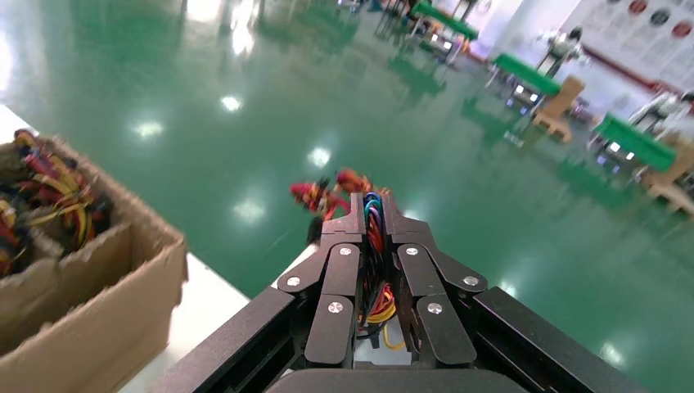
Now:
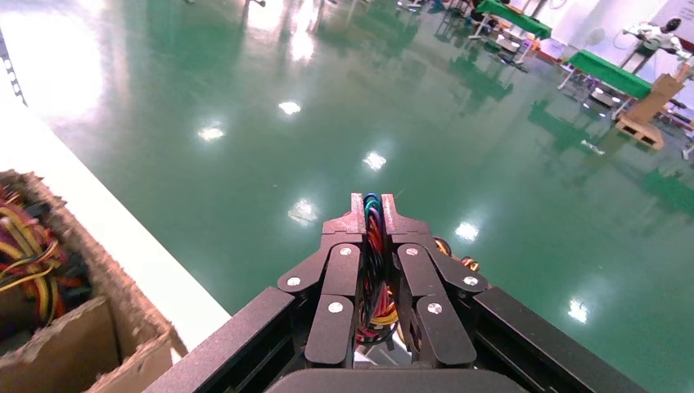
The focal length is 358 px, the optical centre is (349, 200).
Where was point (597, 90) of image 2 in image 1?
[518, 89]
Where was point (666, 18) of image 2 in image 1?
[572, 25]
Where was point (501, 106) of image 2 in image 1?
[436, 102]
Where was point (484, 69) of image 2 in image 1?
[420, 67]
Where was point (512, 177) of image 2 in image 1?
[445, 165]
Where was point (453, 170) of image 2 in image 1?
[393, 159]
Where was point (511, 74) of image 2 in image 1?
[445, 72]
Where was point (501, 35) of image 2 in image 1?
[434, 36]
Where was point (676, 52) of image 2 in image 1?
[579, 56]
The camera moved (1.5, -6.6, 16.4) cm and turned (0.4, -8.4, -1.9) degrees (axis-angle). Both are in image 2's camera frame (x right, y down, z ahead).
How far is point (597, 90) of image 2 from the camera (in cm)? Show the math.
In image 1: (518, 89)
Lens distortion: small
With the camera's turn undone = (518, 89) rotated by (-0.4, 8.4, 1.9) degrees = (591, 89)
Disparity in x = 591 - 597 = -6 px, too small to triangulate
Depth ≈ 488.0 cm
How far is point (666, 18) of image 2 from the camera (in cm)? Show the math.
In image 1: (572, 25)
Lens distortion: small
With the camera's turn undone = (572, 25) rotated by (-0.4, 8.4, 1.9) degrees = (658, 18)
Disparity in x = 658 - 666 = -8 px, too small to triangulate
Depth ≈ 485.1 cm
